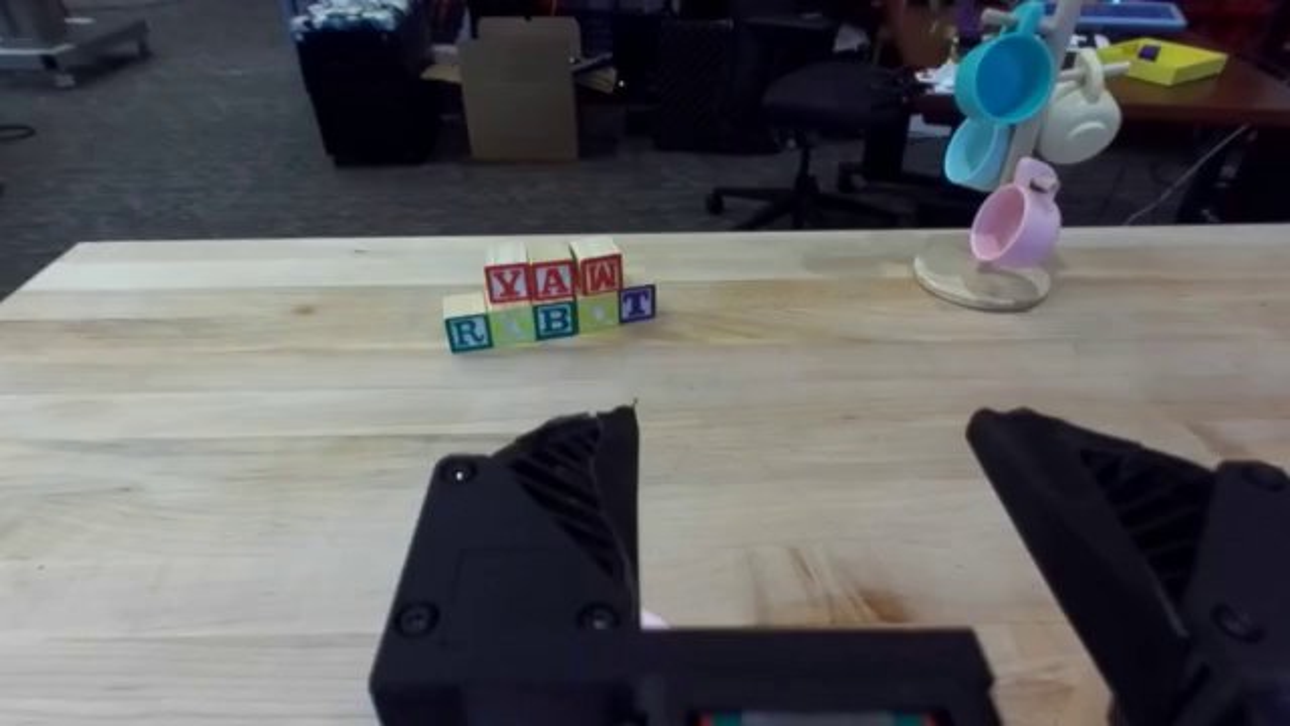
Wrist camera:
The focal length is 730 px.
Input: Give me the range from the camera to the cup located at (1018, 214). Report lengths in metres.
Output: 0.513 metres.
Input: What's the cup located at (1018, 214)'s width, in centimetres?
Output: 5.2 centimetres.
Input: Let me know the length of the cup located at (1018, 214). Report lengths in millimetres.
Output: 75 millimetres.
